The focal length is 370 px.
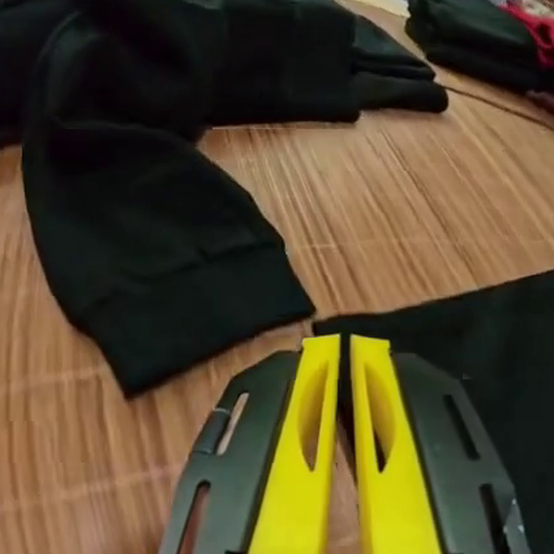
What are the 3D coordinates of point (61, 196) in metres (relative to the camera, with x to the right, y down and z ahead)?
(-0.166, -0.067, 0.264)

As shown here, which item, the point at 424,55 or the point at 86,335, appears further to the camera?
the point at 424,55

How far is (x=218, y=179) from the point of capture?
0.292 meters

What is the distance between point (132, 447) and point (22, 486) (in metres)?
0.072

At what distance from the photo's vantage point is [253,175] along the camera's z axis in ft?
1.133

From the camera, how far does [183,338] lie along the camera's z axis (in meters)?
0.226

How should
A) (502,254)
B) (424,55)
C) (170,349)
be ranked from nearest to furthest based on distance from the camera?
1. (170,349)
2. (502,254)
3. (424,55)

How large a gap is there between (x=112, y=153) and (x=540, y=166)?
679 mm

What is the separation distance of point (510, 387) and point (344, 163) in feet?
0.911

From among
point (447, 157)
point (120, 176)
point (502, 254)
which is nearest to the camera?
point (120, 176)

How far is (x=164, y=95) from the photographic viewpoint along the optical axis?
31.3cm

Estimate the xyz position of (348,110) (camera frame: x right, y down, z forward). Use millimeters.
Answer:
(81, -209, 436)

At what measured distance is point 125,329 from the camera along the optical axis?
0.220m

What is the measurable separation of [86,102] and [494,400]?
39.3 cm

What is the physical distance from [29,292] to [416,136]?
1.564 ft

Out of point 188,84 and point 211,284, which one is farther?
point 188,84

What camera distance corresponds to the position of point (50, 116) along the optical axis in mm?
272

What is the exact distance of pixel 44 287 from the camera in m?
0.239

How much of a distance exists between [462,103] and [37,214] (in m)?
0.699

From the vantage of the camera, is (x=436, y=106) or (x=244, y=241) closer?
(x=244, y=241)

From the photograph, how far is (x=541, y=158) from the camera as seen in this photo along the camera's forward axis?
592mm

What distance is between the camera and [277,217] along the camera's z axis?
0.317m

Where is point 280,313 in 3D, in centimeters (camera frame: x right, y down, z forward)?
(0.2, 2.4, 25.1)
